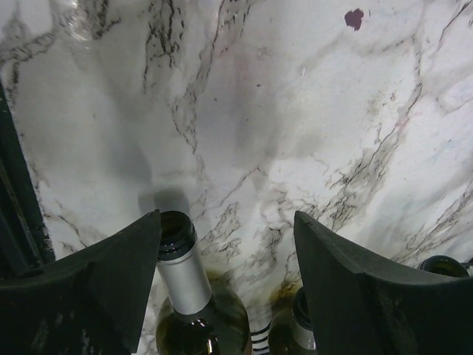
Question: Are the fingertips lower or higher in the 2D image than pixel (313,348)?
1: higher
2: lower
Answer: 1

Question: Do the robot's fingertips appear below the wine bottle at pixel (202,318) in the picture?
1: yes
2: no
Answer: 2

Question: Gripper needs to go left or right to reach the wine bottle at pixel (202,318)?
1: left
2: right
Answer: 1

